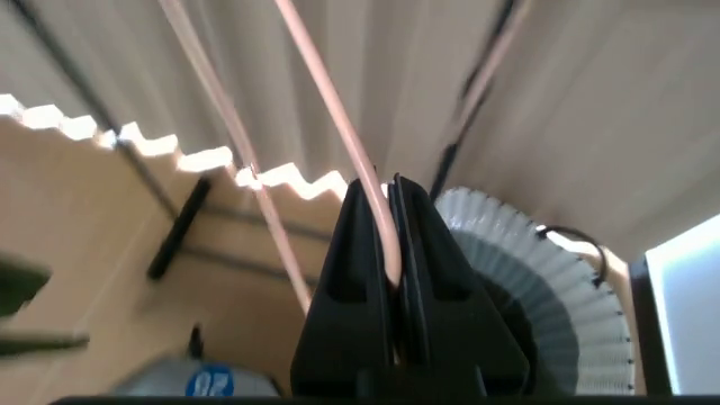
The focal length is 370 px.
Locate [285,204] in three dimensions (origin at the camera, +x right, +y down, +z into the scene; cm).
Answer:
(-23.6, 0.8, 122.2)

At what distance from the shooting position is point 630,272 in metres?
1.084

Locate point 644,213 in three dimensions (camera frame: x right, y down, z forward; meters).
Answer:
(0.819, 0.033, 1.033)

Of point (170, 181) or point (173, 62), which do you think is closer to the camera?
point (173, 62)

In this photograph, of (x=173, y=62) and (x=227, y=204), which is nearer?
(x=173, y=62)

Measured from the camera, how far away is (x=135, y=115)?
111.8cm

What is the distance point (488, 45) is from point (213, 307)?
39.29 inches

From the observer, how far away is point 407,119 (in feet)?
3.218

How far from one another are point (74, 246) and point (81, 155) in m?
0.322

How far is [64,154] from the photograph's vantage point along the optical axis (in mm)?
1244

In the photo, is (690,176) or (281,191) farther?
(281,191)

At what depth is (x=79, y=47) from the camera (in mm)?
887

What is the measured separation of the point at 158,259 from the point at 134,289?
0.109 m

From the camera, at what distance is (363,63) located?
83.8 centimetres

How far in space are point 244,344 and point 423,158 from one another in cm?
75.9

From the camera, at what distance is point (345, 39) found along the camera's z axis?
0.788 m

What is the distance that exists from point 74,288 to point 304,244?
0.696m

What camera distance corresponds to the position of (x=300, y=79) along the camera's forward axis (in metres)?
0.902

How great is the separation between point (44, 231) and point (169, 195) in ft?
1.271

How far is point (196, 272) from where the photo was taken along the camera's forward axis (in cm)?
112.4

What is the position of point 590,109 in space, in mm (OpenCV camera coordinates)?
(532, -209, 827)
